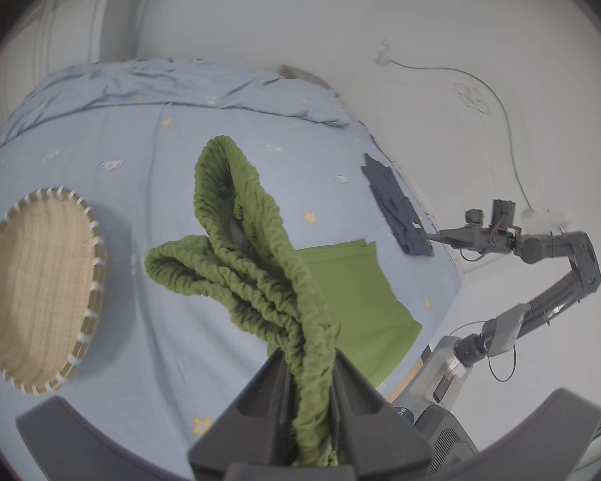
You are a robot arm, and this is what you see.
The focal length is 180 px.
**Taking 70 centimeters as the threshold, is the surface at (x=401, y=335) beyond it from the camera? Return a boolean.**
false

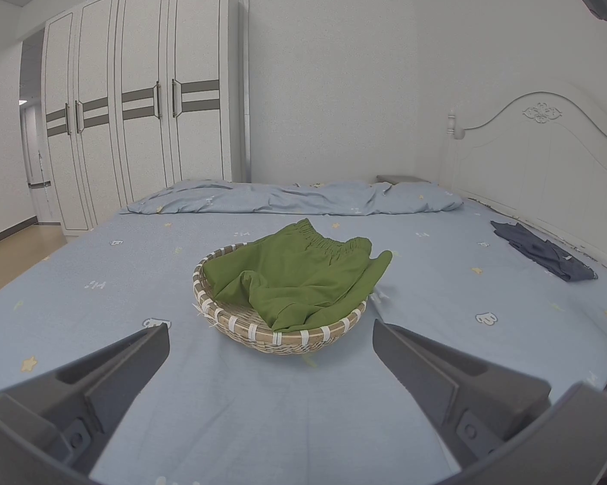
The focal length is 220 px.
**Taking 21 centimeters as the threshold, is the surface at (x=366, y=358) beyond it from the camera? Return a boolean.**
true

